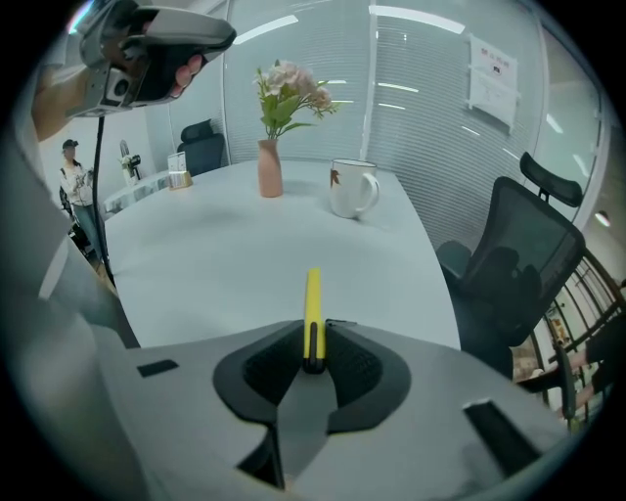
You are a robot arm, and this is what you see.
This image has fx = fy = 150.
The distance from the camera to the point at (x=275, y=187) is 334 mm.
Seen from the camera, the point at (x=225, y=190) lies at a depth of 402 mm.
From where the picture was taken, the point at (x=382, y=255) is about 189 mm away.
The point at (x=437, y=311) has a depth from the camera of 122 mm.
The distance from the camera to the point at (x=253, y=124) is 860 mm.
